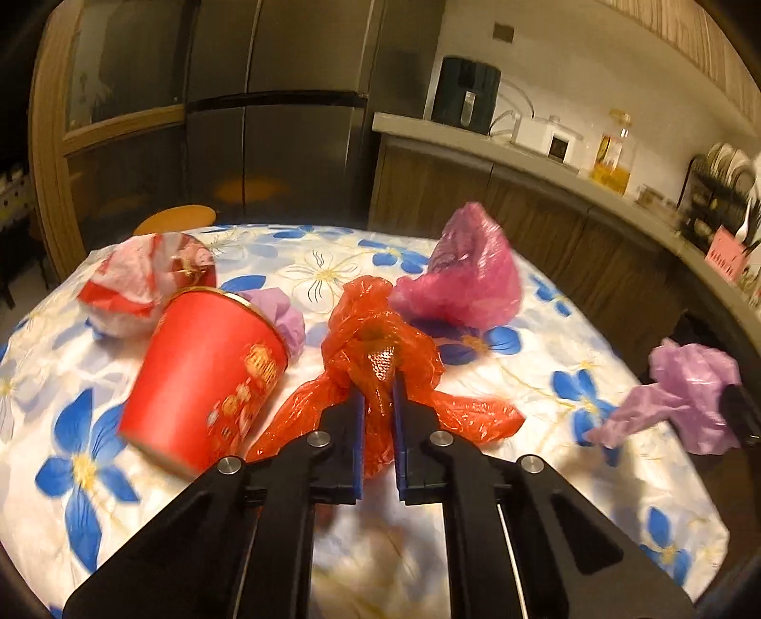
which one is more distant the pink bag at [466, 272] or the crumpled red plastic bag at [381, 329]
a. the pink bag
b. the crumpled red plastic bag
a

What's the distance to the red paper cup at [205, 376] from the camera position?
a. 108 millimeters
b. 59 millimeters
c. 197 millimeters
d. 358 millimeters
a

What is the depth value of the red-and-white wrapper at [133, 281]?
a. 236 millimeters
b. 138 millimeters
b

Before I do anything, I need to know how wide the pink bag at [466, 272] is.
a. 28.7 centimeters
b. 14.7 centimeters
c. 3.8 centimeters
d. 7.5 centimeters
d

